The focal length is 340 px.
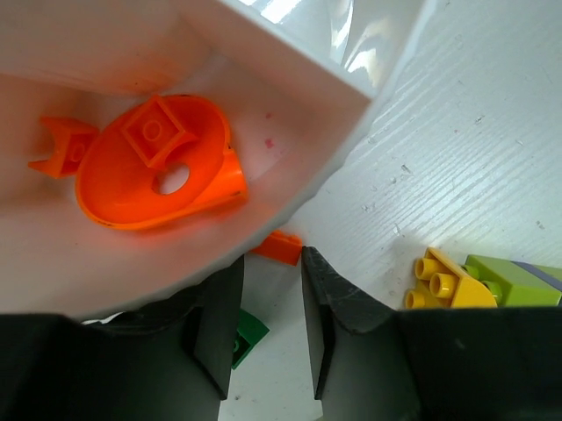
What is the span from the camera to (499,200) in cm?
14.7

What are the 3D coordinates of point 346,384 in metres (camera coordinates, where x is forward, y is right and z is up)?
(0.059, 0.011, -0.029)

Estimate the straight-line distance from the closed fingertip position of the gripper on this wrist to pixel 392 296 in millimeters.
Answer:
60

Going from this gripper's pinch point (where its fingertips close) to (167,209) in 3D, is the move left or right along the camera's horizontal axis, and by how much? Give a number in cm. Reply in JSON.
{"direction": "left", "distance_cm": 3.9}

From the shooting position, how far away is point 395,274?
155 millimetres

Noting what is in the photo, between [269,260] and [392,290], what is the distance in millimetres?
58

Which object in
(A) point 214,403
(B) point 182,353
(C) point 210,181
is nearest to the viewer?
(B) point 182,353

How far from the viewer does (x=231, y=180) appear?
0.423ft

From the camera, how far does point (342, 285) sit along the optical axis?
0.318 ft

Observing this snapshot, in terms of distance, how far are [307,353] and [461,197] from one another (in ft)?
0.33

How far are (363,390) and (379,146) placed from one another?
109mm

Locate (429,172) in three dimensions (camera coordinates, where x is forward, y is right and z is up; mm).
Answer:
(144, 61, 18)

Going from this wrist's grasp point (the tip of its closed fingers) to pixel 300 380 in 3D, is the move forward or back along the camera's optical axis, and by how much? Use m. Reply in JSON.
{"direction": "forward", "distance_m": 0.020}

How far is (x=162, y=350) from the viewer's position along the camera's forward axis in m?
0.06

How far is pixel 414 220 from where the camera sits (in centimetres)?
14.9

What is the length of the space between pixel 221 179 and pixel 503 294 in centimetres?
11.3

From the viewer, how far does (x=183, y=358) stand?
2.65 inches

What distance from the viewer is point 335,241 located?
0.15m

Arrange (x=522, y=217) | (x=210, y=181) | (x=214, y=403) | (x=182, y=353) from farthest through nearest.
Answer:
(x=522, y=217), (x=210, y=181), (x=214, y=403), (x=182, y=353)

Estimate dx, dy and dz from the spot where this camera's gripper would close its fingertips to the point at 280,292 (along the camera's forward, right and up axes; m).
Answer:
(0.008, 0.004, -0.019)

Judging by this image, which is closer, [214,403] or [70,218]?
[214,403]

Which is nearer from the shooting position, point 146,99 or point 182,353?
point 182,353

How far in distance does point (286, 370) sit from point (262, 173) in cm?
9.7

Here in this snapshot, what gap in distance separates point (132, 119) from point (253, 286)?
0.281ft

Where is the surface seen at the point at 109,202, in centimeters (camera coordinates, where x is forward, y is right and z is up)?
(13.4, -6.8, 0.5)

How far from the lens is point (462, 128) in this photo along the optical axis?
140 mm

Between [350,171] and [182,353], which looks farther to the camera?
[350,171]
